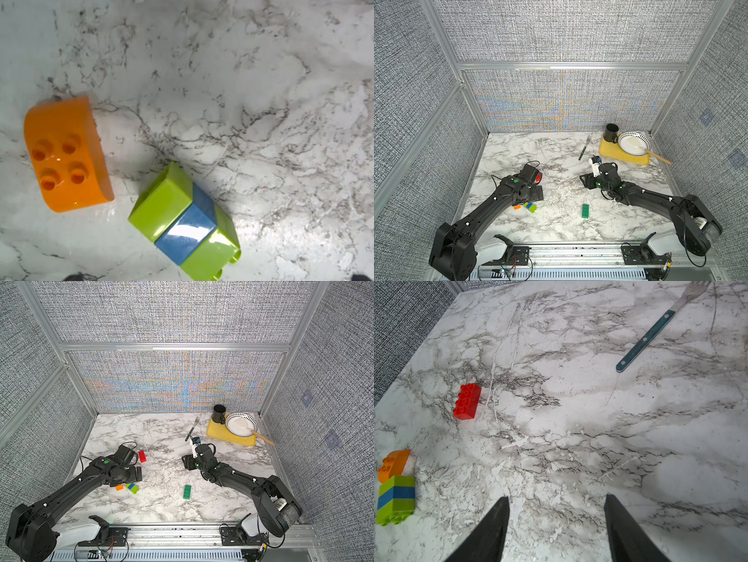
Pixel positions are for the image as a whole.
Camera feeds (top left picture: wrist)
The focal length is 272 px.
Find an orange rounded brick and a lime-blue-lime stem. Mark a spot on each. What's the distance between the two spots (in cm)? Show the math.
Orange rounded brick: pixel (66, 155), depth: about 14.7 cm
Lime-blue-lime stem: pixel (183, 224), depth: about 14.3 cm
Offset across the image: about 7.2 cm
Depth offset = 14.7 - 14.3 = 0.4 cm
Straight-line distance = sqrt(offset across the image^2 + depth offset^2) = sqrt(7.2^2 + 0.4^2) = 7.2 cm
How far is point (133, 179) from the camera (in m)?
0.173
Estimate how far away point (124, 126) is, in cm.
16.6
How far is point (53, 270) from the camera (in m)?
0.179
